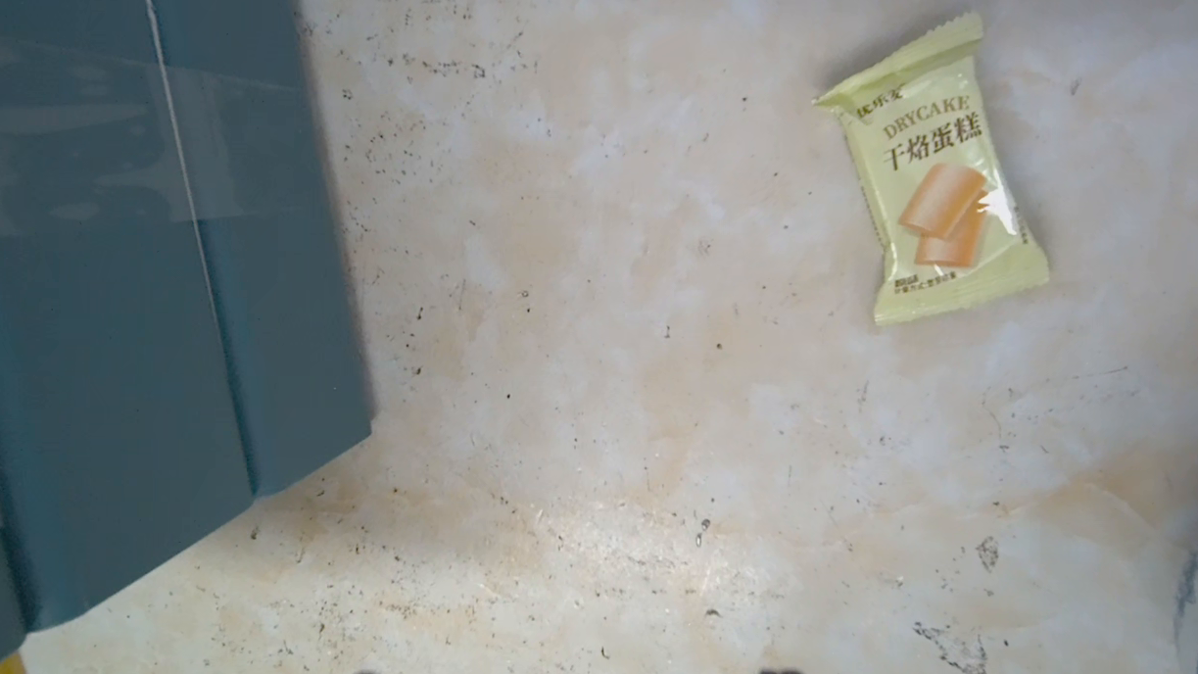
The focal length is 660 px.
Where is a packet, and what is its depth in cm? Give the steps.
Pixel: (967, 256)
Edges: (895, 51), (965, 307)
Apparent size = √((965 − 895)² + (307 − 51)²) = 265 px
Real size ≈ 8.3 cm
Distance from the camera = focal length × real size ÷ apparent size = 660 × 8.3 ÷ 265 = 20.7 cm
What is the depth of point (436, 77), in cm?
26.9
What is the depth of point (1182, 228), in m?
0.211
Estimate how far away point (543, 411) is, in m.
0.279
